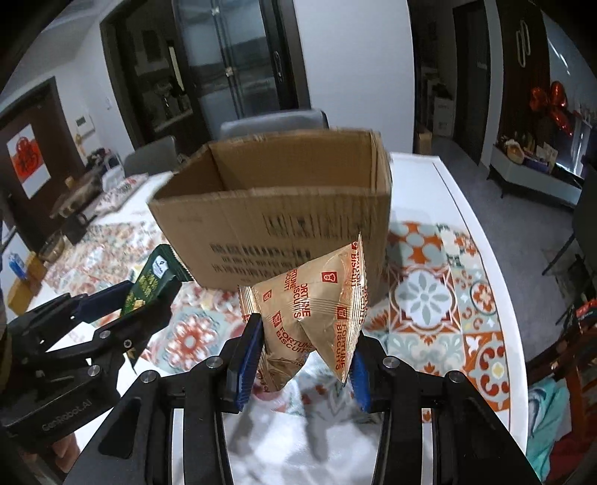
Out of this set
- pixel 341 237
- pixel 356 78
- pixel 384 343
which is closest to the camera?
pixel 341 237

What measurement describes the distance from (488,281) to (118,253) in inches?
27.85

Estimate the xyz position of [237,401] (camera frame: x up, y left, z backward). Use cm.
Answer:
(-4.6, 2.1, -6.1)

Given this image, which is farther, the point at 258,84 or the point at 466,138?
the point at 466,138

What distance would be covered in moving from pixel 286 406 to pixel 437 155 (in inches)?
109.86

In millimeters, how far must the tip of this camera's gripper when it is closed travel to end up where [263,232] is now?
87

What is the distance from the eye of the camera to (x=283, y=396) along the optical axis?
0.195 metres

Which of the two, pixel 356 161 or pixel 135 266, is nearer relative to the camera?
pixel 356 161

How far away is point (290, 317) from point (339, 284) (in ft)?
0.082

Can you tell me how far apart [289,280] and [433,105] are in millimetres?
3549

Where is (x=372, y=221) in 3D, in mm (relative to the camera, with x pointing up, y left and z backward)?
(25, -49, -156)

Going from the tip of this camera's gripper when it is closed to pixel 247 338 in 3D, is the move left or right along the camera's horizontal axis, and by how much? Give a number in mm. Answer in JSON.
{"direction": "left", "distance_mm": 23}

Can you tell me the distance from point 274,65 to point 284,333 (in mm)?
1484

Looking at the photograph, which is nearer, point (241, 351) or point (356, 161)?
point (241, 351)

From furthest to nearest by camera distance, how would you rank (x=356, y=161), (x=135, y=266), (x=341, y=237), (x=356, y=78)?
(x=356, y=78) > (x=135, y=266) > (x=356, y=161) > (x=341, y=237)

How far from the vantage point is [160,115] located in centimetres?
206.5

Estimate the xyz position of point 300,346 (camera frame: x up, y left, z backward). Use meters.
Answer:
(-0.039, 0.001, -0.096)

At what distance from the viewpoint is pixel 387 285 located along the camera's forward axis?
0.265m

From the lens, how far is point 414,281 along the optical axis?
10.35 inches

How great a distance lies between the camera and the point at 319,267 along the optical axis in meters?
0.104

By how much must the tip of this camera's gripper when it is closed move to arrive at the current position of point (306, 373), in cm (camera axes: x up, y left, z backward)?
(-8.0, -0.3, -8.1)

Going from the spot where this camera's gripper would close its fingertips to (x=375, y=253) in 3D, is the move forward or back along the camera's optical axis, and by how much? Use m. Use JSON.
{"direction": "forward", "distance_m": 0.049}

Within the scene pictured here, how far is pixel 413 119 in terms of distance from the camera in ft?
3.361

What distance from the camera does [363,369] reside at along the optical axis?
0.073m

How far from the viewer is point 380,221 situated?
155 mm

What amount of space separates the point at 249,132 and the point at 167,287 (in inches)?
25.80

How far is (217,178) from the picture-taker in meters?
0.317
